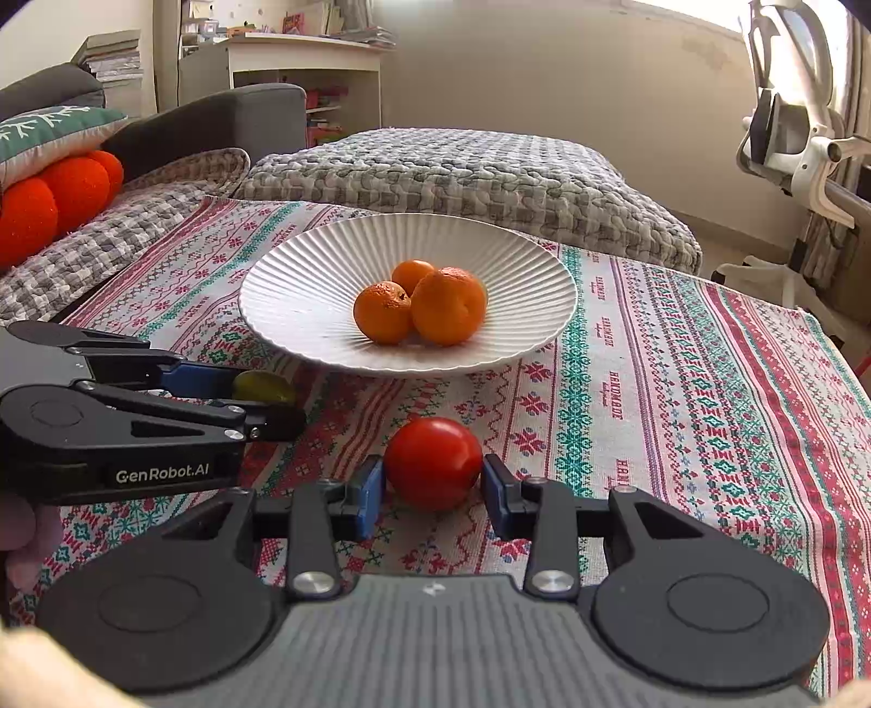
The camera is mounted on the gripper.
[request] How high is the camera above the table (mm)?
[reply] Around 146 mm
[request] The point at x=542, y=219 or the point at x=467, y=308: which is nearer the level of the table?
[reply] The point at x=542, y=219
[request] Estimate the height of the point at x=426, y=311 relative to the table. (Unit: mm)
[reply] Around 35 mm
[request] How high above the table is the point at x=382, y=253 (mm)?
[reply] Around 19 mm
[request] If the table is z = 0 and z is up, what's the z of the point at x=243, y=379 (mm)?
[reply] Around 19 mm
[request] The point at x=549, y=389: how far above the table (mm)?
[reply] Around 0 mm
